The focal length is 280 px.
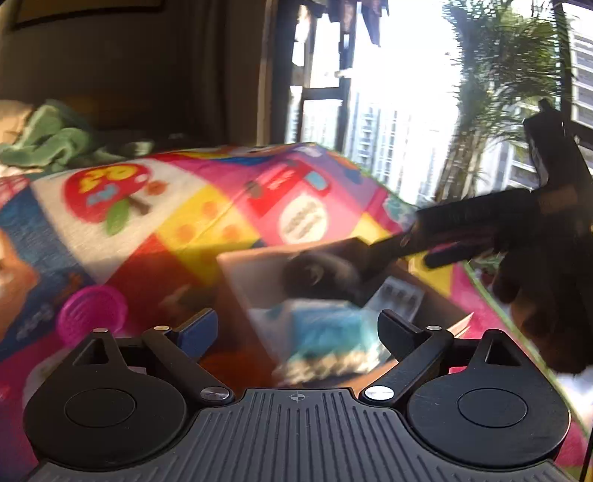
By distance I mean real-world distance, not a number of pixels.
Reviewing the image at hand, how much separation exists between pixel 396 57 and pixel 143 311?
2.458m

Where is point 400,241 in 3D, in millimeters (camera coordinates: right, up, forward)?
(74, 0, 189)

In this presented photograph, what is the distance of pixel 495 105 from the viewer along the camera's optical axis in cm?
126.8

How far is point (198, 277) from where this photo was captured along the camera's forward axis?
0.329 metres

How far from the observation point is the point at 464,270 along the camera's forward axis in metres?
0.448

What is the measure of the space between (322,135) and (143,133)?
8.212 feet

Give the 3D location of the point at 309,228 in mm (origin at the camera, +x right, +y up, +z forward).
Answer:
(18, 19, 412)

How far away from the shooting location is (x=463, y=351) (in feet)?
0.263

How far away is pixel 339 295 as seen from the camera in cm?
28.1

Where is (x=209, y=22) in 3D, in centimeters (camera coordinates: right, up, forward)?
(-25.7, 64.6, 60.9)

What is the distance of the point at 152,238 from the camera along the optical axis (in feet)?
1.006

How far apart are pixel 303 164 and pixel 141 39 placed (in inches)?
35.39

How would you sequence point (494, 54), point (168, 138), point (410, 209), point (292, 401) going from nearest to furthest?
point (292, 401) < point (410, 209) < point (168, 138) < point (494, 54)

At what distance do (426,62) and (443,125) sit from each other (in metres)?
0.535

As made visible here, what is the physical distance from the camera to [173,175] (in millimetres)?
347

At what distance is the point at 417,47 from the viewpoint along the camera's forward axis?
5.372ft

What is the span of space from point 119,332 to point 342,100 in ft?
9.112

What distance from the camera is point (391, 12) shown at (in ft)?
5.171

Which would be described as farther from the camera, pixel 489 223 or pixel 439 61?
pixel 439 61

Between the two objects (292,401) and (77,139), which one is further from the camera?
(77,139)

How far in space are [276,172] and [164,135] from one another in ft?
1.831

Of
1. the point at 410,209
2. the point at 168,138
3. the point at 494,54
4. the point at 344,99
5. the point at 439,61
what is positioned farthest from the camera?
the point at 344,99
